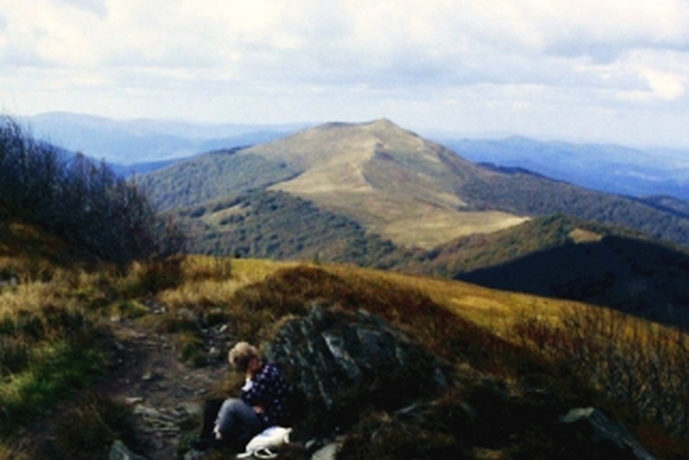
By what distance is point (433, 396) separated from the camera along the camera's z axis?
1060 cm

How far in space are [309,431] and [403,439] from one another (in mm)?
2142

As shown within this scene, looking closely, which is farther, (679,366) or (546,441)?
(679,366)

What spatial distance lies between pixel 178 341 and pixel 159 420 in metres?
4.63

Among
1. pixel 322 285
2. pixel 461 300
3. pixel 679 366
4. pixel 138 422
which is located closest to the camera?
pixel 138 422

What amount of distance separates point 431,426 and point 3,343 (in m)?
8.41

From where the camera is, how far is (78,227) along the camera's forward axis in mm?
51749

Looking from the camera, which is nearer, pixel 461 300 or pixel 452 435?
pixel 452 435

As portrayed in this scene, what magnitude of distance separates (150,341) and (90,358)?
286 cm

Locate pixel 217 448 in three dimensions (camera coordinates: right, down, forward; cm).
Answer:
(-198, 332, 1025)

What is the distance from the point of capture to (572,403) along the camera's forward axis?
1034 cm

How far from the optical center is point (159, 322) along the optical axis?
17.7 m

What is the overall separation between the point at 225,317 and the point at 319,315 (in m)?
6.41

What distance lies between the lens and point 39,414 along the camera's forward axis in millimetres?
10648

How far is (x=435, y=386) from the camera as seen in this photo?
1095cm

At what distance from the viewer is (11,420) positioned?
10.0 m

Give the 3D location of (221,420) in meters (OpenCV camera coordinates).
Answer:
(-1.93, 2.92, 10.31)

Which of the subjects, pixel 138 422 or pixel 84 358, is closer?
pixel 138 422

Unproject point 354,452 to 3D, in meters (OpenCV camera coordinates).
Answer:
(0.07, 2.86, 8.99)

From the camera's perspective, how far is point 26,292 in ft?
56.6

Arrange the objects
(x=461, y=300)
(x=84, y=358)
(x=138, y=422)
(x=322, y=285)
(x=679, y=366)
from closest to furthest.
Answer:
(x=138, y=422)
(x=84, y=358)
(x=679, y=366)
(x=322, y=285)
(x=461, y=300)

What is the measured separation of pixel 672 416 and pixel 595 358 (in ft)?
6.41

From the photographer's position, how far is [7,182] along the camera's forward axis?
54884mm
